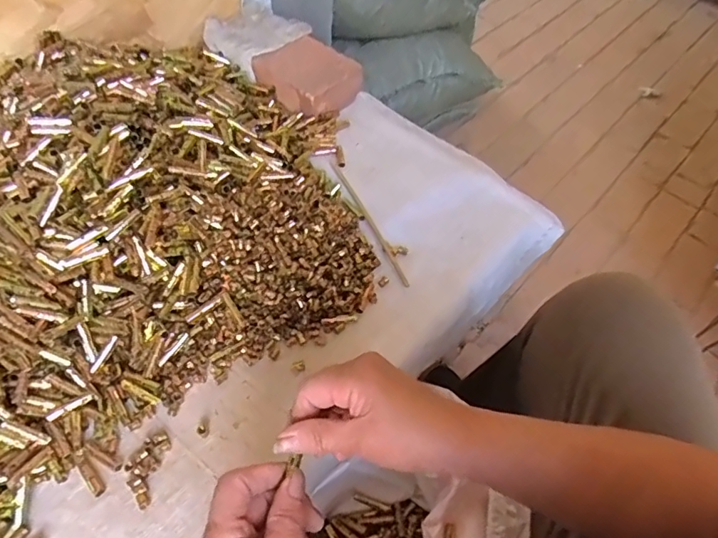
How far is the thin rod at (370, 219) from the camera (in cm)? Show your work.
Edges: (334, 162), (409, 286)
True size ≈ 18.2 cm
Apparent size = sqrt((409 - 334)^2 + (286 - 162)^2) = 145 px
Focal length ≈ 500 px
Depth = focal length * true size / apparent size = 500 * 18.2 / 145 = 62.8 cm
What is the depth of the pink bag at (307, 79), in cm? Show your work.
Edges: (253, 73), (362, 73)
True size ≈ 16.4 cm
Apparent size = 362 - 253 = 109 px
Depth = focal length * true size / apparent size = 500 * 16.4 / 109 = 75.2 cm
